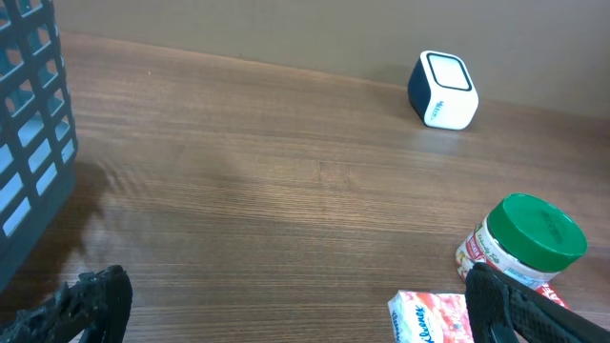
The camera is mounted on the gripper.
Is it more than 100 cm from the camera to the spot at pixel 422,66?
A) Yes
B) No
B)
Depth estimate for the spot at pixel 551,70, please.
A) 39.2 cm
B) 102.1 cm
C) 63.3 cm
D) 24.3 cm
C)
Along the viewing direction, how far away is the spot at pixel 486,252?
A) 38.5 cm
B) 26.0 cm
B)
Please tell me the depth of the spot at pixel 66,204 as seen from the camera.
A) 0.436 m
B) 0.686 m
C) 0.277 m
C)
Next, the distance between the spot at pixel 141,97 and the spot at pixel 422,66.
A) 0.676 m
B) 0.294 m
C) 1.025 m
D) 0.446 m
D)
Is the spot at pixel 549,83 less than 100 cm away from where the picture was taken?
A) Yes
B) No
A)
